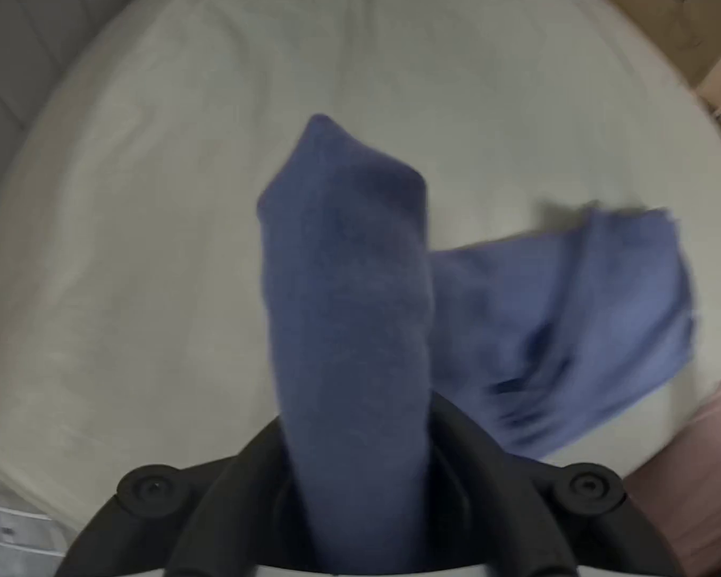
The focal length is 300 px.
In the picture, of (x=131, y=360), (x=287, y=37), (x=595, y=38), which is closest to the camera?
(x=131, y=360)

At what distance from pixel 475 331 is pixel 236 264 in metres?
0.16

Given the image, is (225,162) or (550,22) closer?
(225,162)

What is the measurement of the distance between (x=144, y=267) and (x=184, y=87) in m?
0.20

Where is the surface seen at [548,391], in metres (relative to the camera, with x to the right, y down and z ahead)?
(0.120, 0.071, 0.166)

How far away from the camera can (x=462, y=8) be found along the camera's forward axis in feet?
0.90

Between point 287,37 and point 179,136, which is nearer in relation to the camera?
point 179,136

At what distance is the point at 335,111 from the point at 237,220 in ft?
0.40

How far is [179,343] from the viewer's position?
18.4 cm

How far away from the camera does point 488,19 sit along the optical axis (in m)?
0.27

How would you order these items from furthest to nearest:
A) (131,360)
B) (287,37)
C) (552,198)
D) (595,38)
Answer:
(595,38) → (287,37) → (552,198) → (131,360)

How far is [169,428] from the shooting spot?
0.17 meters

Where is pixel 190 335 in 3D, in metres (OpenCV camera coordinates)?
(-0.115, 0.035, 0.185)

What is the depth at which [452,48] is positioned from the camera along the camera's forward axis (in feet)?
0.81

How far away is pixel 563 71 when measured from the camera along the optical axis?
0.25 m

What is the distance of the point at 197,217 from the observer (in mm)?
201

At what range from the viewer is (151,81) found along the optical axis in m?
0.24

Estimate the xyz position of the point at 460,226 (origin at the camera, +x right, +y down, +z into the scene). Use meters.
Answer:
(0.071, -0.043, 0.202)

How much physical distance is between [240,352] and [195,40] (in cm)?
38.4

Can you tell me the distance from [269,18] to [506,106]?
1.012 ft

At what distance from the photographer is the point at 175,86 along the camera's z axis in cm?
23.5

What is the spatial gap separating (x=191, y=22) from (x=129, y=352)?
17.45 inches

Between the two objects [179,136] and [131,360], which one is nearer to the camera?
[131,360]
